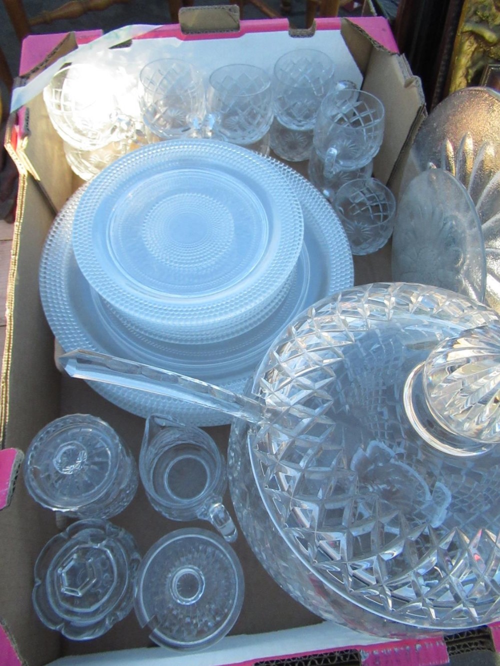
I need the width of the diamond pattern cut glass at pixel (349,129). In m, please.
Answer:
0.06 m
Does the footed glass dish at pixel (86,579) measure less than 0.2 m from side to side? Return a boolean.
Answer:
True
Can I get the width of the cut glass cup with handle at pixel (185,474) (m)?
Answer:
0.07 m
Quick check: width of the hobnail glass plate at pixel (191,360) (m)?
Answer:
0.24 m
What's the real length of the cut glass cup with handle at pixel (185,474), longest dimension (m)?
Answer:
0.12 m
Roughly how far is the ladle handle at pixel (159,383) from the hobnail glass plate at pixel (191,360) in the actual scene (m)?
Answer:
0.15 m
